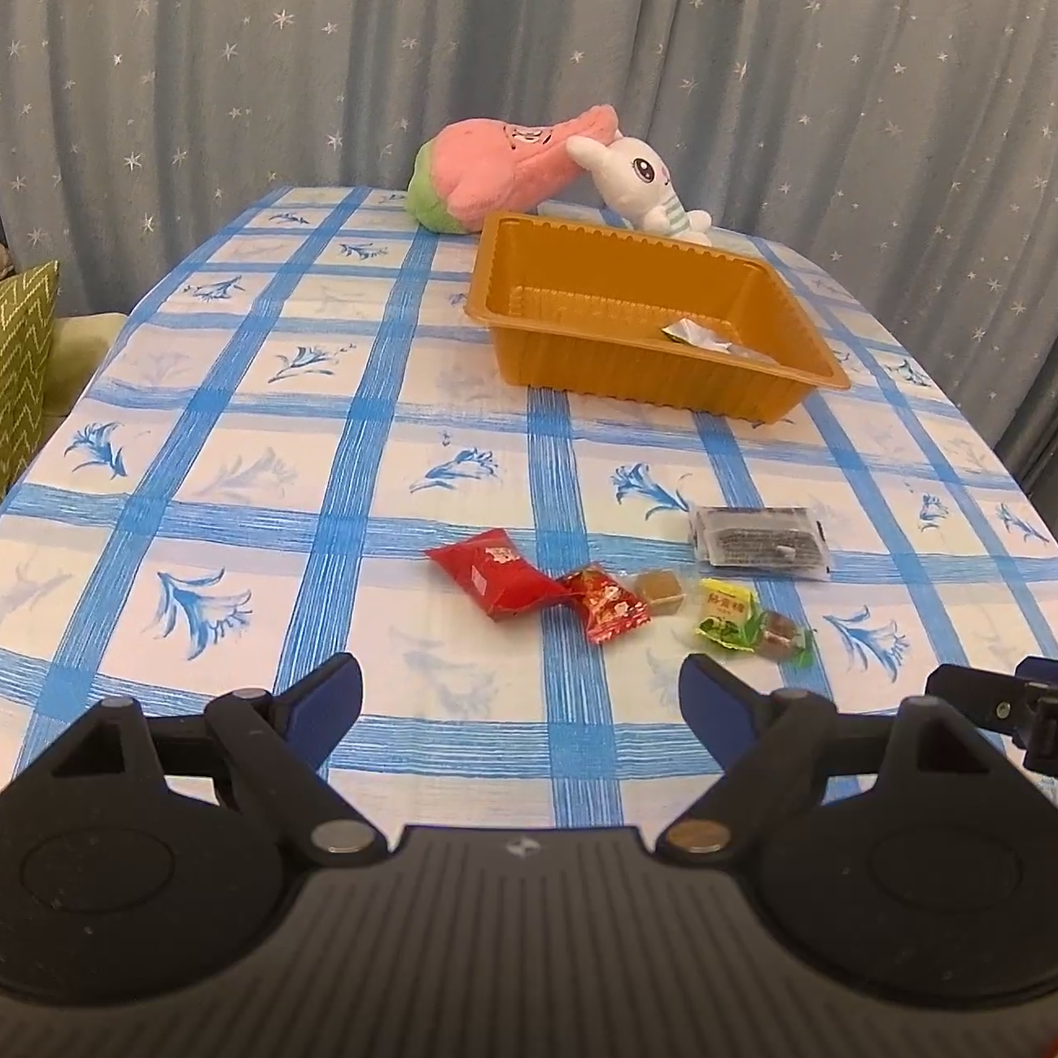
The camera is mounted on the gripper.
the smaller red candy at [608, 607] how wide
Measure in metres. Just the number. 0.028
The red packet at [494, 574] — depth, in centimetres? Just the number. 26.2
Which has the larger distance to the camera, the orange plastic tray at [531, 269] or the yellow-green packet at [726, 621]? orange plastic tray
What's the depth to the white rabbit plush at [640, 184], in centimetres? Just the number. 55.3
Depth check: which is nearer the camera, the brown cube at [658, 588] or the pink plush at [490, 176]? brown cube
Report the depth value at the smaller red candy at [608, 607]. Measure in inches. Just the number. 10.7
